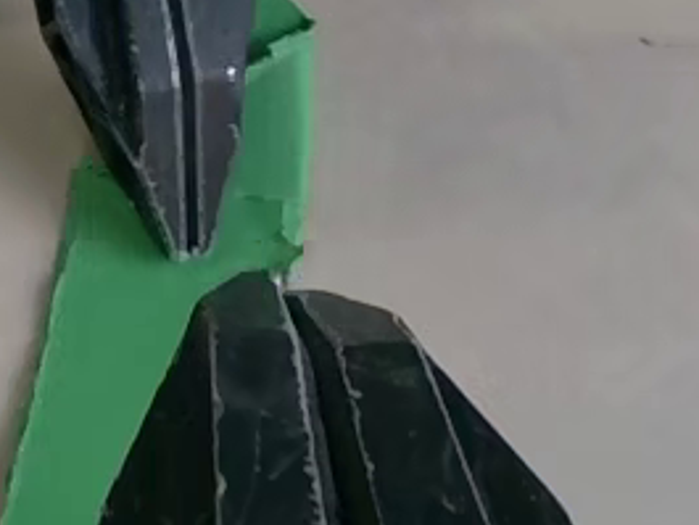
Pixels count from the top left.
How far does the camera sit from the surface at <555, 230>? Measure in cm. Number only.
=> 17.7
Work out how far the surface at <697, 275> is from the surface at <25, 331>. Measure in cm. Number only.
=> 10.9
depth from camera for the surface at <331, 46>
Measure in cm. Number only.
=> 18.4
Check: the surface at <25, 331> nearer than 30 cm to camera? Yes or no?
=> Yes.
Nearer to camera: the surface at <275, 507>, or the surface at <697, 275>?
=> surface at <275, 507>
what is distance of the surface at <127, 251> to the camera
Measure in cm. Number only.
=> 15.7
